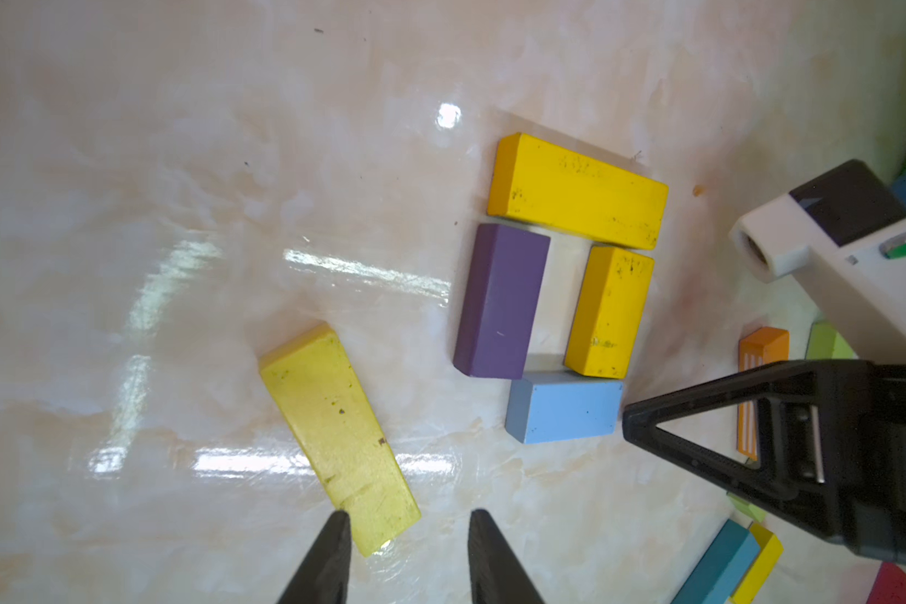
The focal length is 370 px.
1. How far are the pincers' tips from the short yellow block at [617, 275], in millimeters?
roughly 144 millimeters
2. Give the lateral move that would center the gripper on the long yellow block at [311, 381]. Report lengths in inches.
1.4 inches left
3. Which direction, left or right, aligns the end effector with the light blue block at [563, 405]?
right
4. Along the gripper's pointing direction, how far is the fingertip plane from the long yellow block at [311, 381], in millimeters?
roughly 45 millimeters
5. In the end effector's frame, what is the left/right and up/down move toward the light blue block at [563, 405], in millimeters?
72 millimeters right / 26 millimeters down
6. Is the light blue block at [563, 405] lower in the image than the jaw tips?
no
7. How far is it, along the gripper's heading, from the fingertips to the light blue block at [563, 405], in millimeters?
roughly 77 millimeters
